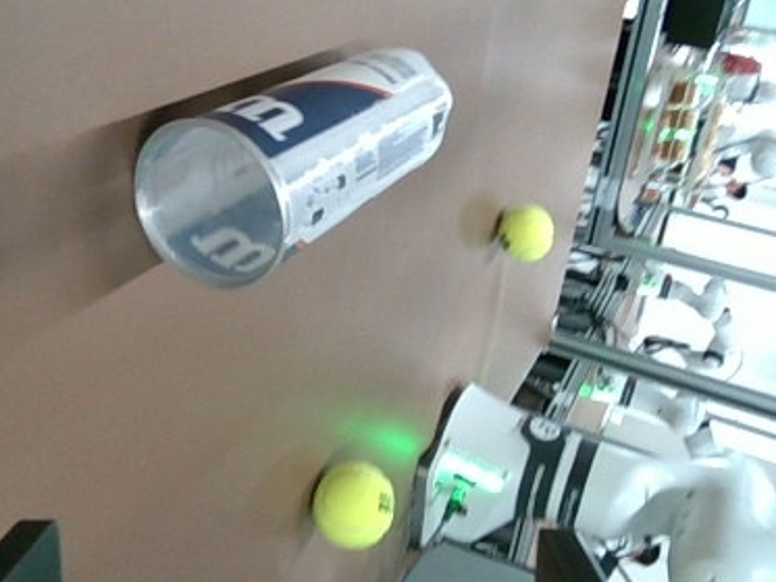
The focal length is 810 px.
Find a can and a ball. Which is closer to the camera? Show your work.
Can: pixel (244, 181), depth ~ 32.9 cm
Ball: pixel (354, 493), depth ~ 63.7 cm
Compare the depths: 32.9 < 63.7
Answer: can
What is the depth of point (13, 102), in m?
0.277
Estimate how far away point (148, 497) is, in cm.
42.6
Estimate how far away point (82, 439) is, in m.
0.362
